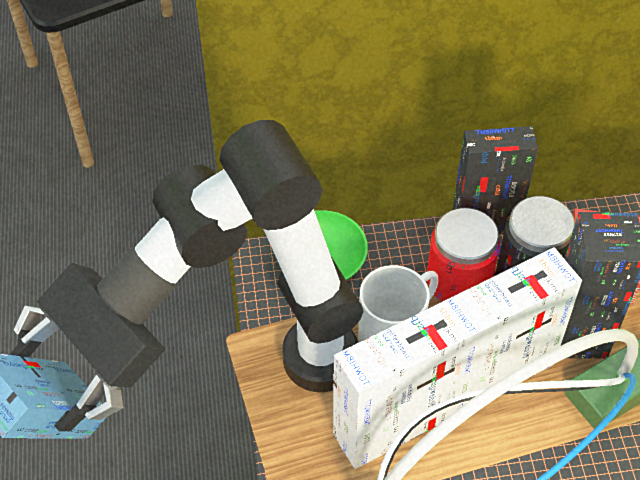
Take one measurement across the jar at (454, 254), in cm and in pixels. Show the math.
Real size ~ 8.3 cm
Opposite edges: (430, 251), (496, 260)
Size in the image = sqrt((496 - 430)**2 + (260 - 251)**2) = 67 px
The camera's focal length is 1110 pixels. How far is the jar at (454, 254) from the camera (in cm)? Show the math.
Depth = focal length * real size / size in the image = 1110 * 8.3 / 67 = 137.5 cm
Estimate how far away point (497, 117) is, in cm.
191.7
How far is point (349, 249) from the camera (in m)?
1.524
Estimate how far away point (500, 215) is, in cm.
151.3
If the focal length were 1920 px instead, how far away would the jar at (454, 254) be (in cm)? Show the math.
Depth = focal length * real size / size in the image = 1920 * 8.3 / 67 = 237.9 cm
